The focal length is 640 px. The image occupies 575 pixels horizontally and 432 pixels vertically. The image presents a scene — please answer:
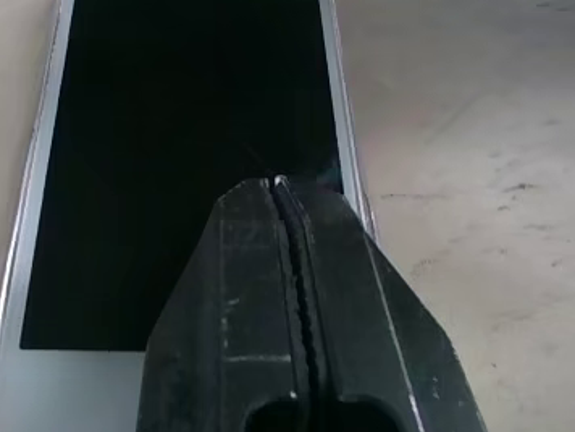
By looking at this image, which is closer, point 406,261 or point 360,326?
point 360,326

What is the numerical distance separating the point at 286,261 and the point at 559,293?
0.210 ft

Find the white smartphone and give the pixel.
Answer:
(173, 138)

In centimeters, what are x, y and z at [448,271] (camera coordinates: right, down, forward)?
(2.7, 0.9, 11.5)

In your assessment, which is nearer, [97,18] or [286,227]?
[286,227]

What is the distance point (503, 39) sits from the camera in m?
0.152

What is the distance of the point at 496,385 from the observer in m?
0.104

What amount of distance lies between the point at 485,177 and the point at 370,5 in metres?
0.053

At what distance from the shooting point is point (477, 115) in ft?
0.449

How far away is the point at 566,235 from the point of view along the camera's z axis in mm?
123

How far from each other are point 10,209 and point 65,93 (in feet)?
0.081

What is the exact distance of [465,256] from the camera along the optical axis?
117 mm

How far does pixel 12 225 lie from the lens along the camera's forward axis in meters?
0.106

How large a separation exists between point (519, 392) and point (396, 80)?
68mm

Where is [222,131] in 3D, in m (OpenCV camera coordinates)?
(-0.012, -0.016, 0.118)

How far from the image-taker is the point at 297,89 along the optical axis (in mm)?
126

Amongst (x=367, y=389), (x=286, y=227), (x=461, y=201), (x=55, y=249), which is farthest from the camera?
(x=461, y=201)

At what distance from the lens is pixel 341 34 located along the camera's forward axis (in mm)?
146
